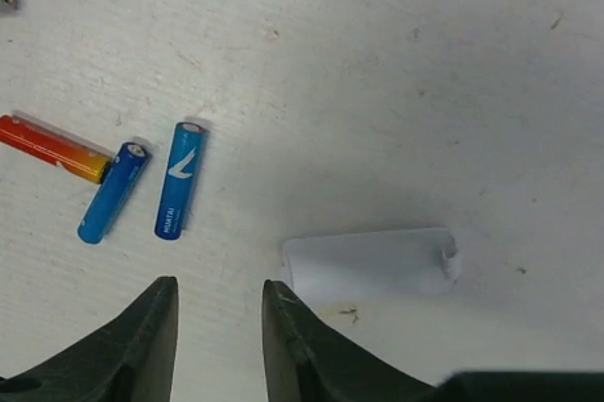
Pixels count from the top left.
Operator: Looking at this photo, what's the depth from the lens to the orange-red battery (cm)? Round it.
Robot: 19
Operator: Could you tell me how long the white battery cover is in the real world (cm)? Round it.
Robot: 6
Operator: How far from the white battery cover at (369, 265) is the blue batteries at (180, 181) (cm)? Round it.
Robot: 7
